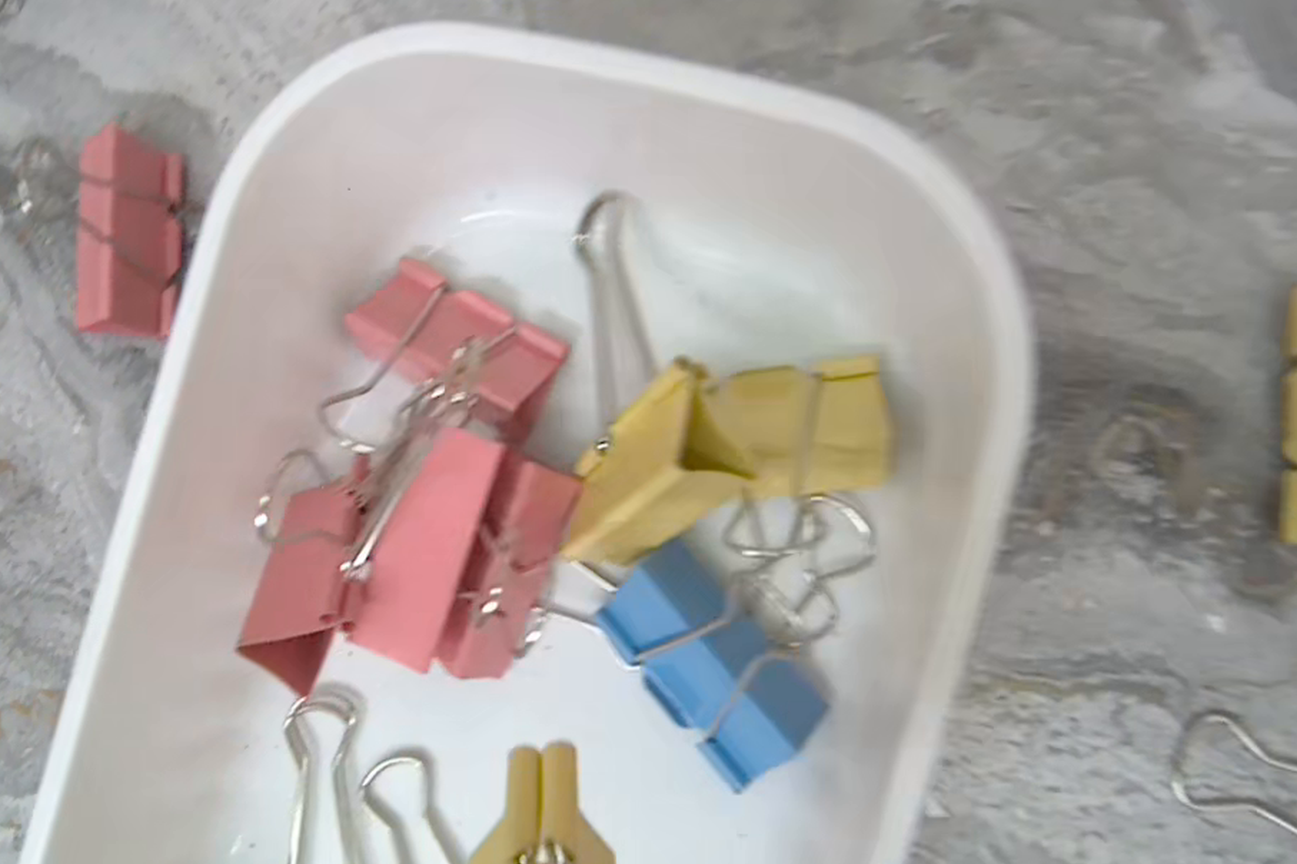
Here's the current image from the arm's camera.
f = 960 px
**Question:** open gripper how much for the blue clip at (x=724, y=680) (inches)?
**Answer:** around 1.1 in

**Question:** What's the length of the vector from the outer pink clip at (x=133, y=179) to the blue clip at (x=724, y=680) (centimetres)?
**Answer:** around 20.0 cm

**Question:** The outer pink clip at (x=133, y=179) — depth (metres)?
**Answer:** around 0.266 m

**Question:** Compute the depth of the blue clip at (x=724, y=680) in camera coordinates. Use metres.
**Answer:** around 0.214 m

